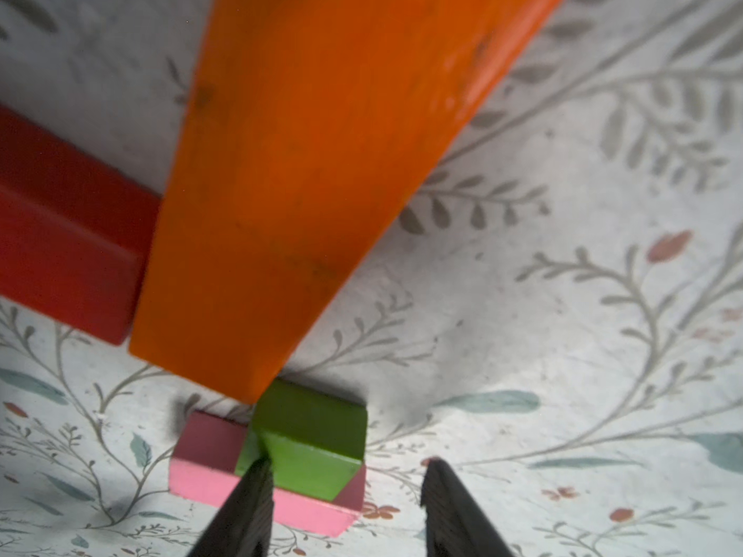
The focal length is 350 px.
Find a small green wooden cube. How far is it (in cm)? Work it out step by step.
Pixel: (308, 429)
Edge pixels: (250, 424), (362, 460)
Span in the image = √((362 - 250)² + (460 - 424)²) = 118 px
Physical span ≈ 3.0 cm
Distance = focal length · physical span / span in the image = 350 · 3.0 / 118 = 8.9 cm
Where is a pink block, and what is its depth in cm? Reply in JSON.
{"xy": [203, 461], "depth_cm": 10.6}
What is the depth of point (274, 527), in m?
0.173
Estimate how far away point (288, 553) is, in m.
0.196
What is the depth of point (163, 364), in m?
0.075
